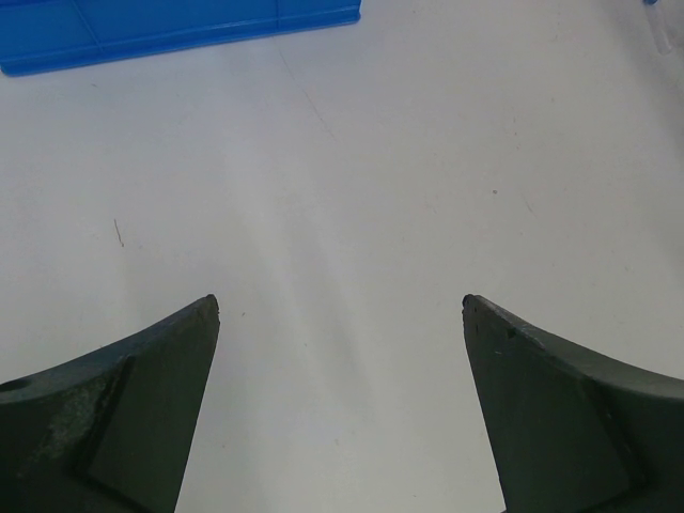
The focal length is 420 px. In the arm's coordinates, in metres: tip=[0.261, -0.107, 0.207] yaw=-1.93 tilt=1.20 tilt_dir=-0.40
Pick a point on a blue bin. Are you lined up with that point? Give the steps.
Blue bin: at (46, 34)
Where the gripper would land if it went straight down: (316, 357)
Gap right in the picture ≈ -0.229 m
Gap up in the picture ≈ 0.255 m
Picture right, in the arm's axes = (cos(yaw), sin(yaw)) = (cos(-1.93), sin(-1.93)) = (-0.352, -0.936)
Picture up, in the arm's axes = (-sin(yaw), cos(yaw)) = (0.936, -0.352)
Move = gap right * picture right + gap up * picture up = -0.229 * (-0.352, -0.936) + 0.255 * (0.936, -0.352) = (0.319, 0.125) m
Goal = tip + move = (0.261, -0.107) + (0.319, 0.125) = (0.580, 0.018) m
Distance to move = sqrt(0.319^2 + 0.125^2) = 0.343 m
Lined up (within 0.02 m)? 0.343 >= 0.02, so no
